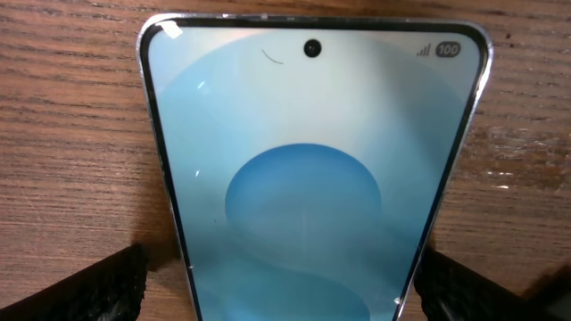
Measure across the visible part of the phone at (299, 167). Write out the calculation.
Physical size ~ 7.2 cm
Opposite edges: (162, 167), (451, 167)
Apparent size = 451 - 162 = 289 px
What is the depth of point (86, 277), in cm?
6.9
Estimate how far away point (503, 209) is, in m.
0.09
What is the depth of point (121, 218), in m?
0.09
